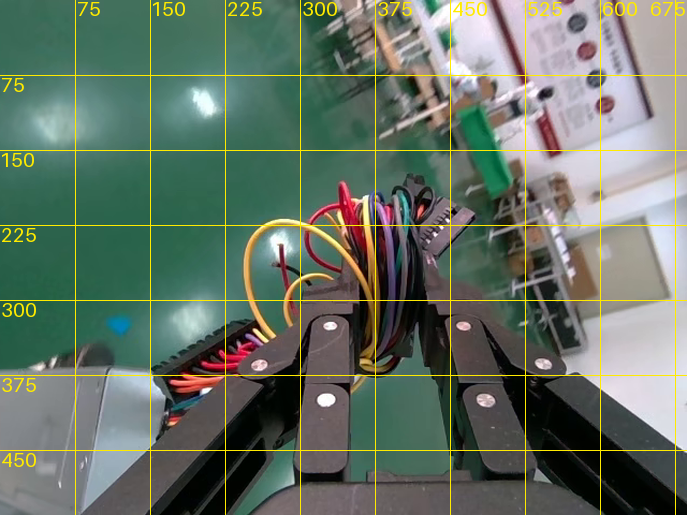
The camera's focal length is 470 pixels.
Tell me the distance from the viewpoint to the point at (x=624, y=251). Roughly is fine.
7.6 meters.
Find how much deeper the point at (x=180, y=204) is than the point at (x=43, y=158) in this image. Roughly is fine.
The point at (x=180, y=204) is farther by 0.5 meters.
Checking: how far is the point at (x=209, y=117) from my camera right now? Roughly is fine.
I'd say 2.3 meters.
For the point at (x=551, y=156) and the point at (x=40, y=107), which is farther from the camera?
Farther: the point at (x=551, y=156)
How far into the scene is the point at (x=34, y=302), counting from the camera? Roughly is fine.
Approximately 1.4 meters.
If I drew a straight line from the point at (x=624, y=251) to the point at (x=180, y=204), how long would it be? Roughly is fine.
Somewhere around 7.7 meters.
